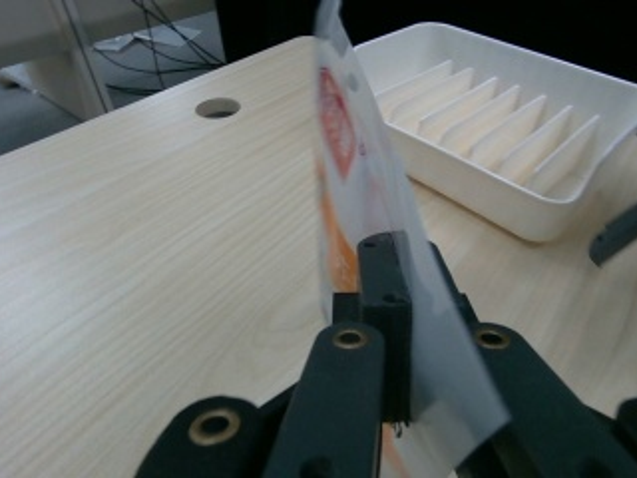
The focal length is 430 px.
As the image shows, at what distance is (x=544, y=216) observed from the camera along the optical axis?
302 millimetres

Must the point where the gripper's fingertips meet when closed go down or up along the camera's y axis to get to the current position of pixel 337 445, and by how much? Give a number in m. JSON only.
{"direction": "down", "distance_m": 0.017}

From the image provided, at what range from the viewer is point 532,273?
310 millimetres

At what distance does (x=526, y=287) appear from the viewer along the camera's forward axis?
0.985ft

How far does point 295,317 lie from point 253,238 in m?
0.084

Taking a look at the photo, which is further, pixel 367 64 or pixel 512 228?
pixel 367 64

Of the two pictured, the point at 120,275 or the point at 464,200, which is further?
the point at 464,200

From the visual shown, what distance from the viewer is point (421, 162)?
1.184 ft

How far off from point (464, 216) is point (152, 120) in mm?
343

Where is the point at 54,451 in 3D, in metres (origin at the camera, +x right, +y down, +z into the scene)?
(-0.136, 0.110, 0.236)

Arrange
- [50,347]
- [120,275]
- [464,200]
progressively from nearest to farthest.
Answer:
[50,347] → [120,275] → [464,200]

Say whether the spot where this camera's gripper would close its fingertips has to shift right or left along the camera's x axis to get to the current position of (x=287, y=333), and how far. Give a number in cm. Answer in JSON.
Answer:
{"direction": "left", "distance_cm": 3.9}

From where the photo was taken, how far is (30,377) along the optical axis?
0.879 feet

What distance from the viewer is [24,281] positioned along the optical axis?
321 millimetres

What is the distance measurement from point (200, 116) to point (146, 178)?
11.6cm

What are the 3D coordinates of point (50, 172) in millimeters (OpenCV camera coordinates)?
(-242, -61, 415)

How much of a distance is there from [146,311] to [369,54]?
28.7 cm

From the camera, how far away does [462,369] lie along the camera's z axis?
0.064m

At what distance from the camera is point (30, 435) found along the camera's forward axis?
0.243 m

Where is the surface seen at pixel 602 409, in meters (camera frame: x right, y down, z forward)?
(0.165, 0.099, 0.235)

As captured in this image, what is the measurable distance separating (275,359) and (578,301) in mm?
213

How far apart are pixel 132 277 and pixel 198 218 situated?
7.2 cm

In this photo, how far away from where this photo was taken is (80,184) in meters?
0.401

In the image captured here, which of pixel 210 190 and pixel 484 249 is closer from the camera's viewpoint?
pixel 484 249

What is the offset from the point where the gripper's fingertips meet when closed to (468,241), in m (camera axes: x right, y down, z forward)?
(0.100, -0.005, 0.223)

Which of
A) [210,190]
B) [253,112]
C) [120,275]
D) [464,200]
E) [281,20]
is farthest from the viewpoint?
[281,20]

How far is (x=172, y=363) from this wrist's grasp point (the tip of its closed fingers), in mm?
203
